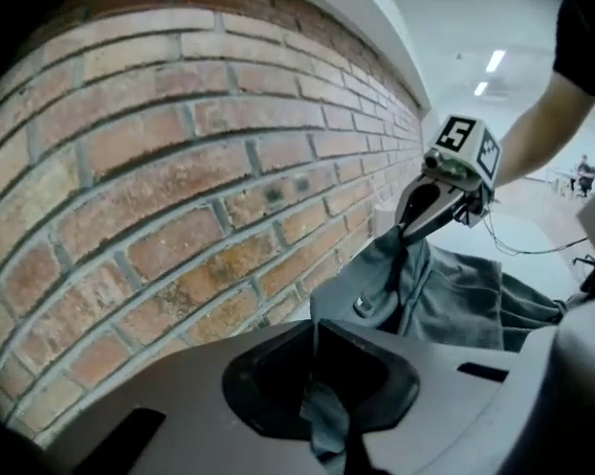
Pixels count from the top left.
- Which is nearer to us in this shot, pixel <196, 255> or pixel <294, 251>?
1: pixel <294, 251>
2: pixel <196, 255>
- 2: pixel <196, 255>
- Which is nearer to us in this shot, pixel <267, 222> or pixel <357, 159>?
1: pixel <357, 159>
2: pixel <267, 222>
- 2: pixel <267, 222>
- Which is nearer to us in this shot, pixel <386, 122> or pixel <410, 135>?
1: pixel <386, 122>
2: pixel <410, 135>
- 1: pixel <386, 122>
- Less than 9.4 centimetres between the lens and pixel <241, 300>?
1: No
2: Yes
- 1: No
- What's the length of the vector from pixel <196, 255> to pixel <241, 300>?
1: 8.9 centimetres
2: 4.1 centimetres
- 1: 8.9 centimetres
